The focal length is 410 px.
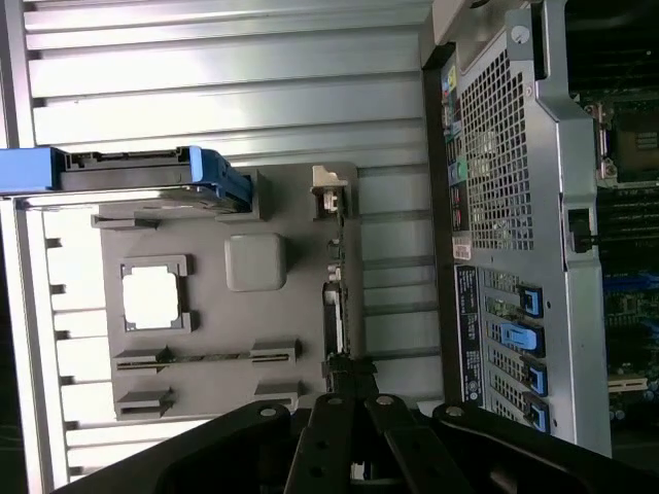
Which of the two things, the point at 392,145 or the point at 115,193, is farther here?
the point at 392,145

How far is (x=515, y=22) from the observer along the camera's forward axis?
19.3 centimetres

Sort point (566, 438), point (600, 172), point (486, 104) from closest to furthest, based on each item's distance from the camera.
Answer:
point (566, 438)
point (486, 104)
point (600, 172)

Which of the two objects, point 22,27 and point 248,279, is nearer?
point 248,279

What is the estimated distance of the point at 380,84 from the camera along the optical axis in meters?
0.343

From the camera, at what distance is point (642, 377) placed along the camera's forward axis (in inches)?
12.87

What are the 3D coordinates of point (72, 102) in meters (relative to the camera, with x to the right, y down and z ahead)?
(-0.221, -0.129, 0.346)

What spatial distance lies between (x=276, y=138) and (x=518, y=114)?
7.79 inches

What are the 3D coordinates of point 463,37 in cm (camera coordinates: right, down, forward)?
(9.3, -14.7, 27.5)

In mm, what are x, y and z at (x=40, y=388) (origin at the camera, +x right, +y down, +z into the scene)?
(-251, 119, 350)

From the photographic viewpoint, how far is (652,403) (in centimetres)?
33.1

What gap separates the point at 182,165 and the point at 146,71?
21.0cm

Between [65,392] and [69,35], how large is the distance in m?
0.310

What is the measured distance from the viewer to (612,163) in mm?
328

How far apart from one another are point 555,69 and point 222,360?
0.967ft

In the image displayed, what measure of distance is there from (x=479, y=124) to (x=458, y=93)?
0.043 m

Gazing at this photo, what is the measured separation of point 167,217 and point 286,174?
0.104 metres

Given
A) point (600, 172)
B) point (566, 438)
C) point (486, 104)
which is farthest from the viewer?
point (600, 172)

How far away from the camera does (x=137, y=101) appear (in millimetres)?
345

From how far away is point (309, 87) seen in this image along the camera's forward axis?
34.3cm

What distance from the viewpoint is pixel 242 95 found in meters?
0.344

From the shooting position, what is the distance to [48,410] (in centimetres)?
35.0

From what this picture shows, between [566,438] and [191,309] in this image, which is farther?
[191,309]
